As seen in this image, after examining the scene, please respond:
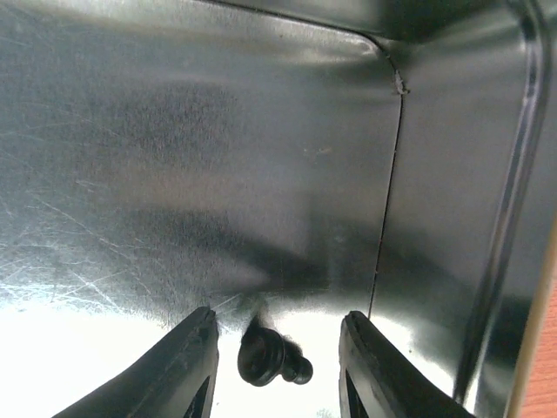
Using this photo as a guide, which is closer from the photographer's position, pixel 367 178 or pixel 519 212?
pixel 519 212

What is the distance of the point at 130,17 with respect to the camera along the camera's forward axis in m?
0.079

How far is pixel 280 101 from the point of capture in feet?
0.304

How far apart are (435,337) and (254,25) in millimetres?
91

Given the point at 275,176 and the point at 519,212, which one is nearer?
the point at 519,212

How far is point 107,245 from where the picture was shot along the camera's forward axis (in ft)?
0.289

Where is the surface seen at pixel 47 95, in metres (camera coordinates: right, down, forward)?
(-0.053, -0.026, 0.078)

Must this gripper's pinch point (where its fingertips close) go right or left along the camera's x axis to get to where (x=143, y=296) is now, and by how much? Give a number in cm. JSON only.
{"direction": "left", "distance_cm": 3.9}

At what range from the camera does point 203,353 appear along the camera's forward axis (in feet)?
0.258

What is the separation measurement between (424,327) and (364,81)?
0.228 ft

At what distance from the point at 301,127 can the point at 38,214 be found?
0.071 meters

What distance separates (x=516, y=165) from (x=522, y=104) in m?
0.012

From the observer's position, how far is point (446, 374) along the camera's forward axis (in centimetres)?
8.0

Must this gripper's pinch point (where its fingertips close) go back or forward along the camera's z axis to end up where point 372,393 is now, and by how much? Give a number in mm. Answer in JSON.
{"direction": "back", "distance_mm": 30}

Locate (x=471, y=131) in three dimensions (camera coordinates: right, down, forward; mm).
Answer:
(44, -17, 76)

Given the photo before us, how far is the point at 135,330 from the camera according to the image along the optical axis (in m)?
0.095

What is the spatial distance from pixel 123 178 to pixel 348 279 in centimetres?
7.3

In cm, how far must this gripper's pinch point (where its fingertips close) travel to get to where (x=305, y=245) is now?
2.4

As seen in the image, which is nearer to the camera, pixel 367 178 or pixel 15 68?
pixel 15 68

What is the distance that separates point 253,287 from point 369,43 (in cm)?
7.8

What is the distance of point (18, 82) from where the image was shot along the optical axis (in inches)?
2.98

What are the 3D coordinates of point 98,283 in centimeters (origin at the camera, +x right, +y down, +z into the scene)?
(-4.7, 2.0, 8.9)

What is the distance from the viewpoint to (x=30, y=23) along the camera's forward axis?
2.92 inches

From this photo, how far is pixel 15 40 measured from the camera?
0.243 ft

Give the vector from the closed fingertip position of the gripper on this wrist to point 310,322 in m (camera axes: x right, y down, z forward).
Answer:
(0.009, 0.005, 0.014)
